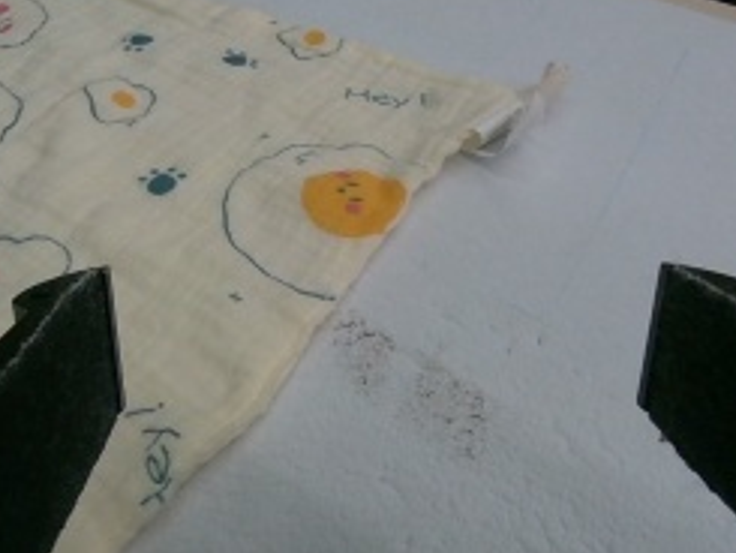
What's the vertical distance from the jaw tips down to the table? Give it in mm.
Around 60 millimetres
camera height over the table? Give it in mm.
Around 147 millimetres
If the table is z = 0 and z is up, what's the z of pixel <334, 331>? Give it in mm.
Around 0 millimetres
